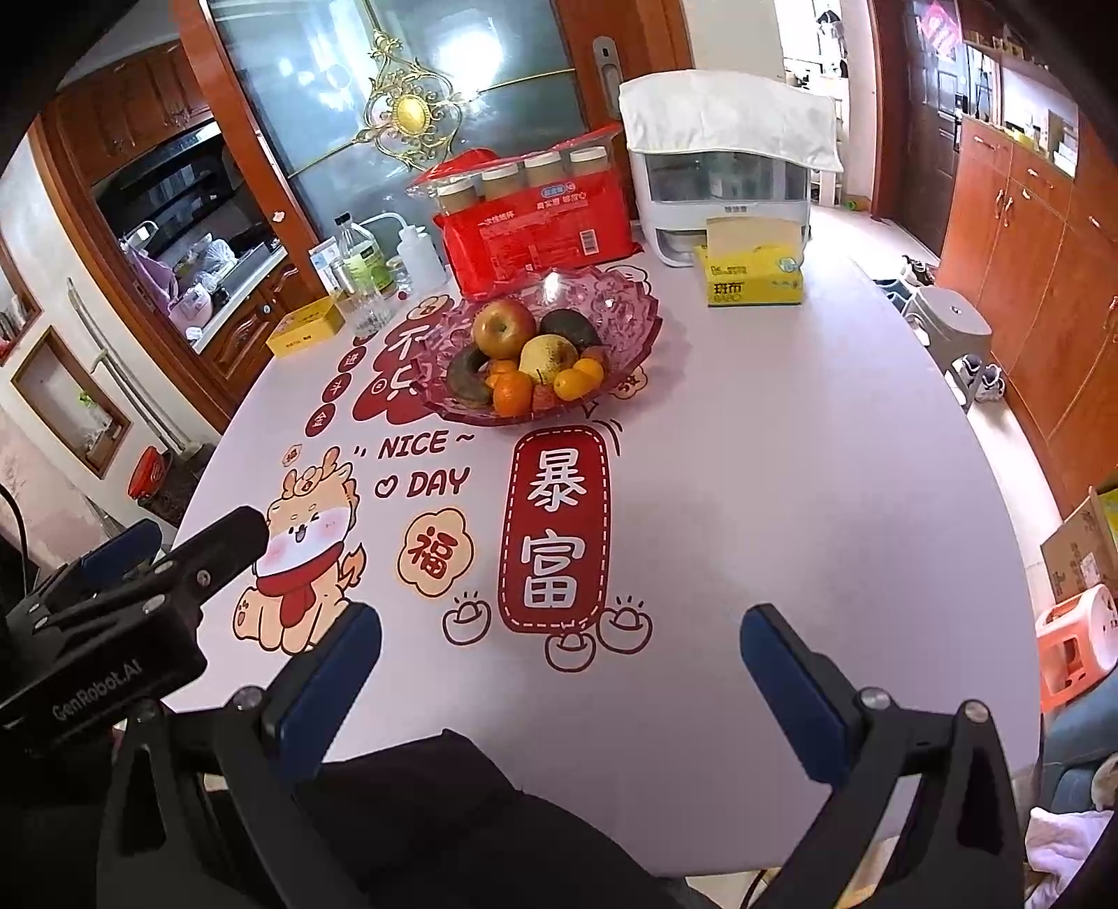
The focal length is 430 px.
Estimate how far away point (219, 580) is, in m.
0.098
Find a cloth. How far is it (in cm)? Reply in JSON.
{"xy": [662, 121], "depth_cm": 37.3}
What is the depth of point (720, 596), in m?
0.307
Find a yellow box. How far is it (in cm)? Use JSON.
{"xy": [320, 320], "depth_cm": 68.6}
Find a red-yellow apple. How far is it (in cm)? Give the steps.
Pixel: (502, 326)
Endpoints: (484, 353), (522, 303)
Apparent size = √((522 − 484)² + (353 − 303)²) = 63 px
Actual size ≈ 6.8 cm
Distance from the camera = focal length × actual size ÷ apparent size = 430 × 6.8 ÷ 63 = 46.4 cm
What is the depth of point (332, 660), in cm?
8.6
